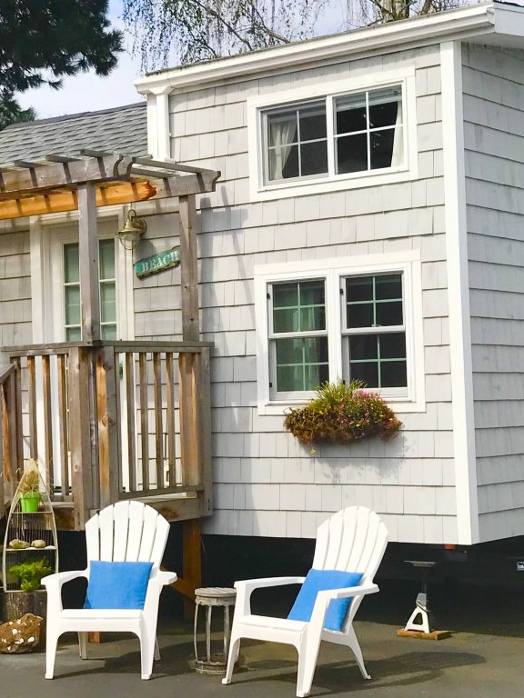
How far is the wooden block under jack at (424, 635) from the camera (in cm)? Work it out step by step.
Endpoints: (396, 632), (451, 636)
Real span ≈ 37.0 cm
Apparent span = √((451 − 396)² + (636 − 632)²) = 55 px
Focal length ≈ 1260 px
Depth = focal length × real span / apparent span = 1260 × 37.0 / 55 = 847.6 cm
